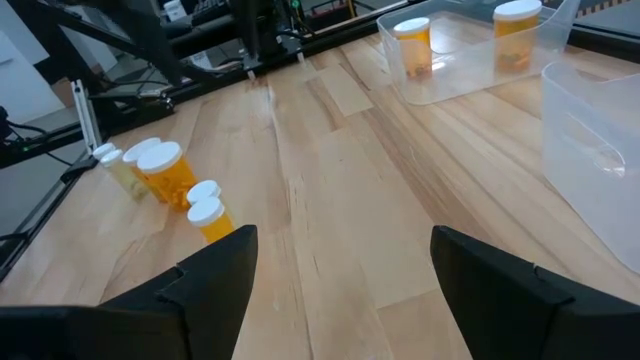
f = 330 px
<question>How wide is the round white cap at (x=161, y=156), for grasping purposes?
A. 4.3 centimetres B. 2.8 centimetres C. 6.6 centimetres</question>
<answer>A</answer>
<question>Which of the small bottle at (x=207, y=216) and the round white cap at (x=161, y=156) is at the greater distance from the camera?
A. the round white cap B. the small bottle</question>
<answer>A</answer>
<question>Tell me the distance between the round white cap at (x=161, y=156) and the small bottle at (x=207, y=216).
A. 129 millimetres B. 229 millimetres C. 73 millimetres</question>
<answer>A</answer>
